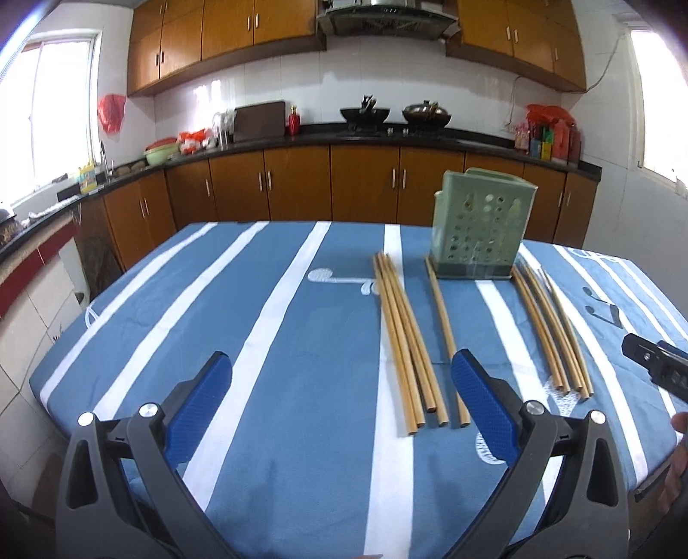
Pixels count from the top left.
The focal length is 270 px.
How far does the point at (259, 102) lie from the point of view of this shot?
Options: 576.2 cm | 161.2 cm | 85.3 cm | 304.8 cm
161.2 cm
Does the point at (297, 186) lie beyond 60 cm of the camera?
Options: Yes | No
Yes
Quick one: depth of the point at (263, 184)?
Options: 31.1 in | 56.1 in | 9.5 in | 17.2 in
56.1 in
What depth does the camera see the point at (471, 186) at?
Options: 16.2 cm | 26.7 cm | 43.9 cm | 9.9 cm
26.7 cm
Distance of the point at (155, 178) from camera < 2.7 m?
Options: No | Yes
Yes
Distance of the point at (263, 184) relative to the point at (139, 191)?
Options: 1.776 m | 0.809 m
0.809 m
